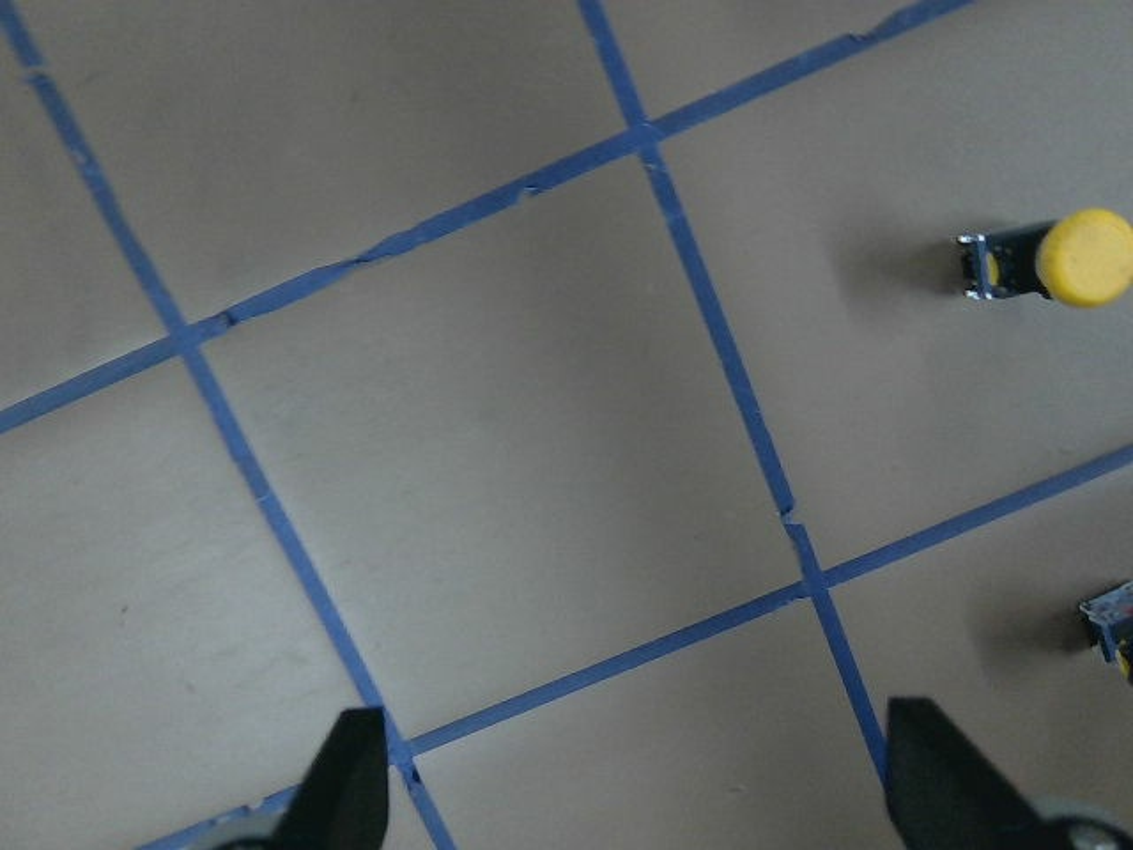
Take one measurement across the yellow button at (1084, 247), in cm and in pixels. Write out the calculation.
Actual span: about 4.0 cm
Opposite edges: (1084, 209), (1084, 305)
Span in pixels = 305 - 209 = 96 px
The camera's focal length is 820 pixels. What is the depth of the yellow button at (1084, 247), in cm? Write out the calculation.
Depth = focal length * actual span / span in pixels = 820 * 4.0 / 96 = 34.2 cm
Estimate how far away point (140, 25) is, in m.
0.381
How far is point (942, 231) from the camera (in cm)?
41.4
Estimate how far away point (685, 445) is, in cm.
43.2
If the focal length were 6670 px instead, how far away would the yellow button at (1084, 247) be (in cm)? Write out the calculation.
Depth = focal length * actual span / span in pixels = 6670 * 4.0 / 96 = 277.9 cm
